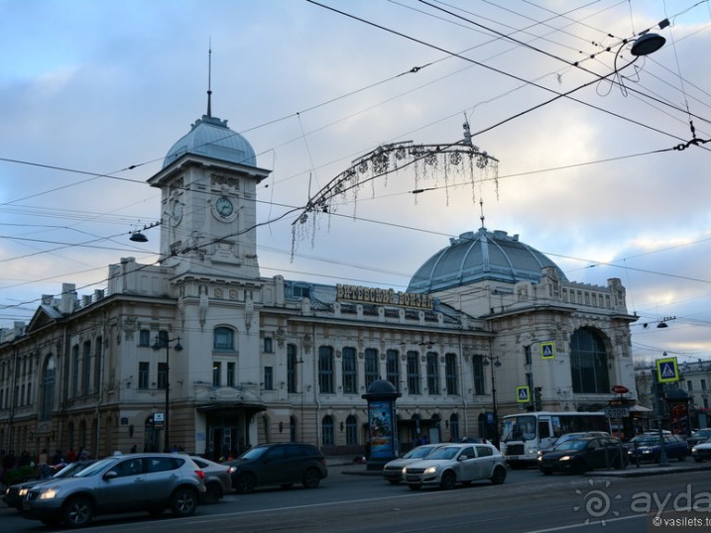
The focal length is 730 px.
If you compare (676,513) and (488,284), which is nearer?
(676,513)

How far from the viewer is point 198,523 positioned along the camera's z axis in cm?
1667

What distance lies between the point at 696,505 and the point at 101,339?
1674 inches

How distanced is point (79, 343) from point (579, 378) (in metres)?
43.1

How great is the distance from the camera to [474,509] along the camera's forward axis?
55.5ft

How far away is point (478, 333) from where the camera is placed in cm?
6730

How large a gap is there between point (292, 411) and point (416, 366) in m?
13.9

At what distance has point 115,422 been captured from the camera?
45.6 meters

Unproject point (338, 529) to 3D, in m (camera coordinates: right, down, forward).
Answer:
(-0.33, 5.15, 14.29)

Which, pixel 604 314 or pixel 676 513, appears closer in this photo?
pixel 676 513

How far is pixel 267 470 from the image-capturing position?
1078 inches

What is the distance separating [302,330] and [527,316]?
2151cm

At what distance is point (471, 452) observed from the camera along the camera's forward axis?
1003 inches

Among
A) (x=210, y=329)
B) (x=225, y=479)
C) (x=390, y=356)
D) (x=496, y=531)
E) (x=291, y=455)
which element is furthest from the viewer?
(x=390, y=356)

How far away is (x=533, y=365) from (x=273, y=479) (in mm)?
41767

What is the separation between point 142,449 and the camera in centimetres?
4535

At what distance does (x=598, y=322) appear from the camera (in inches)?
2735

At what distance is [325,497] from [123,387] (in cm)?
2661

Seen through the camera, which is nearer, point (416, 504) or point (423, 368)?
point (416, 504)

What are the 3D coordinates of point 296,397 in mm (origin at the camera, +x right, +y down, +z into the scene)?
(-4434, 9803, 54558)

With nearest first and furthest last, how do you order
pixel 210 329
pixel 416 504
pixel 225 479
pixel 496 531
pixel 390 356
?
pixel 496 531
pixel 416 504
pixel 225 479
pixel 210 329
pixel 390 356

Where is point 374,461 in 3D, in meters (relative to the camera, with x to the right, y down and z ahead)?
(0.91, 9.37, 35.12)

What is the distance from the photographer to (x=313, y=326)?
57.0 m
